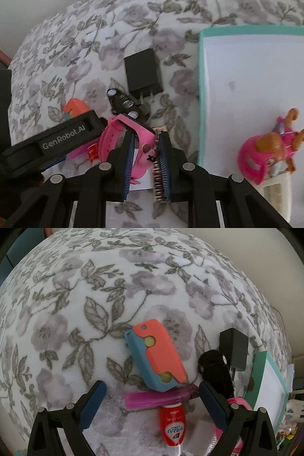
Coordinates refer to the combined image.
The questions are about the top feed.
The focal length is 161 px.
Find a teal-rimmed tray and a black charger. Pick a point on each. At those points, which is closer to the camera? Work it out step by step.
Teal-rimmed tray: pixel (201, 92), depth ~ 14.5 cm
Black charger: pixel (143, 71), depth ~ 19.1 cm
Compare the depths: 14.5 < 19.1
Answer: teal-rimmed tray
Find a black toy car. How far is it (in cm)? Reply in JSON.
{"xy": [126, 104], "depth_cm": 17.7}
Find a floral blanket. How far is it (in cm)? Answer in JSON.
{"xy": [131, 19], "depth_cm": 28.7}
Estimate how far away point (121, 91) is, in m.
0.187
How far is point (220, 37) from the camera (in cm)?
17.7
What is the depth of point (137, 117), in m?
0.168
